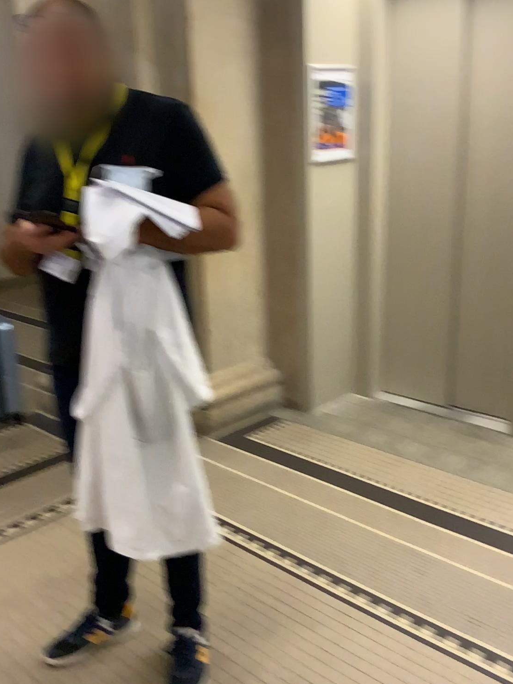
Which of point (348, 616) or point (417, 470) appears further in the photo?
point (417, 470)

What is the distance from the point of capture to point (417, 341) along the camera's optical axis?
159 inches

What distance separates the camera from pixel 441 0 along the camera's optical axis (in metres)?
3.52

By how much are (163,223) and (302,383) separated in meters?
2.51

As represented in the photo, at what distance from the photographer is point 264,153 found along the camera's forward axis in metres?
3.70

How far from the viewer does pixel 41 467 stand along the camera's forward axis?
3.44 metres

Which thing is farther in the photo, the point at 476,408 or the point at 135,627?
the point at 476,408

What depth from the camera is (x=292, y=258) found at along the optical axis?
3.83 m

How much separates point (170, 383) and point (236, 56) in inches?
91.4

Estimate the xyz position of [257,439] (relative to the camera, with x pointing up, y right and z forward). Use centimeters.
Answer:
(-49, 0, 372)

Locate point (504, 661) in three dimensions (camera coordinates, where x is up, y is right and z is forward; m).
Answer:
(-0.91, 0.70, 2.12)

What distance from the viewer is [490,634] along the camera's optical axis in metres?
2.24

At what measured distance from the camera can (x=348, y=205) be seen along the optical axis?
3.88 m

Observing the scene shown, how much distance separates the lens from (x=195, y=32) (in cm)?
336

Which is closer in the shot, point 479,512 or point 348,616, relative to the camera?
point 348,616

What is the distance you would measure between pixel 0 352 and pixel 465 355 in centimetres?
232

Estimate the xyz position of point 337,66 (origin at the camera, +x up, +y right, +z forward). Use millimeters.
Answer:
(1360, 400, 3695)

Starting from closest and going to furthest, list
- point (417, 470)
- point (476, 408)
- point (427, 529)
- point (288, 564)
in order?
point (288, 564) → point (427, 529) → point (417, 470) → point (476, 408)

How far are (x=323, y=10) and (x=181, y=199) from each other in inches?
89.4

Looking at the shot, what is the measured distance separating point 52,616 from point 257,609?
0.66m

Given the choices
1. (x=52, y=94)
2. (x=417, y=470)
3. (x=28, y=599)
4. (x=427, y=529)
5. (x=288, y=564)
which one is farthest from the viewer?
(x=417, y=470)

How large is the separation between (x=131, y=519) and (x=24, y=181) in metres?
0.89

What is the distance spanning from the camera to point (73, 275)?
1.75 metres
